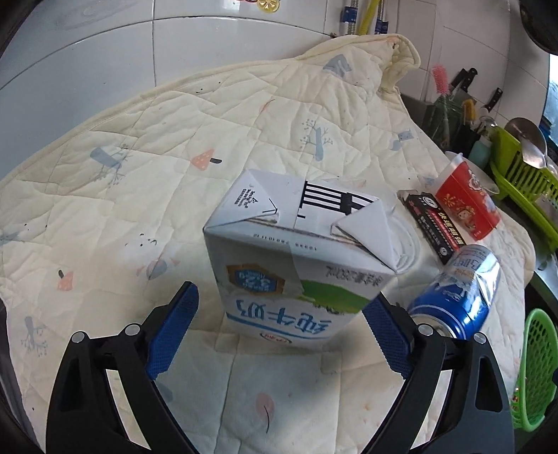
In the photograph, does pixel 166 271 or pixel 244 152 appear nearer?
pixel 166 271

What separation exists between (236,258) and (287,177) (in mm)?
40

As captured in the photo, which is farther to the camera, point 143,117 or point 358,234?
point 143,117

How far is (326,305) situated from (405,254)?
170mm

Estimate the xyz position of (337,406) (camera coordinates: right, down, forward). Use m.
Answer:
(0.039, 0.122, 0.107)

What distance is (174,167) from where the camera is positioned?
0.713ft

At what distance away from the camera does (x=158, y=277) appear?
0.166 m

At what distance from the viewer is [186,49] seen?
183 millimetres

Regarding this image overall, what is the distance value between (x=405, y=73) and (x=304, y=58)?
18.9cm

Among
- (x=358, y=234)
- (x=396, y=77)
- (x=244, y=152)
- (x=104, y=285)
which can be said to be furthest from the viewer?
(x=396, y=77)

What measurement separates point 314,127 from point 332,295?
10.28 inches

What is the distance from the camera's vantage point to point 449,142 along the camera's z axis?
0.526 meters

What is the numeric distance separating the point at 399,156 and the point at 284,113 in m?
0.225

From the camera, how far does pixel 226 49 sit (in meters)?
0.218

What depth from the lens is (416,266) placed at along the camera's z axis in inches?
7.71

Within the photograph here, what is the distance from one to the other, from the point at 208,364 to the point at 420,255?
0.231m

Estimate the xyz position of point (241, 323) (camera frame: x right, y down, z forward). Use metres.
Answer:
(-0.022, 0.058, 0.121)

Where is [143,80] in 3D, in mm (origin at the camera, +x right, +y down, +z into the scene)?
(-157, -167, 173)

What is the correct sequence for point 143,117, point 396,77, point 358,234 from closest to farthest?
point 358,234 < point 143,117 < point 396,77

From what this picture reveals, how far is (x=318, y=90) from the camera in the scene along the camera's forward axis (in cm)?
27.6

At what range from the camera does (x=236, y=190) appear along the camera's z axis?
8.1 cm

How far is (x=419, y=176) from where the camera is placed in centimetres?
32.1

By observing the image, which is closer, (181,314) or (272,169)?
(181,314)
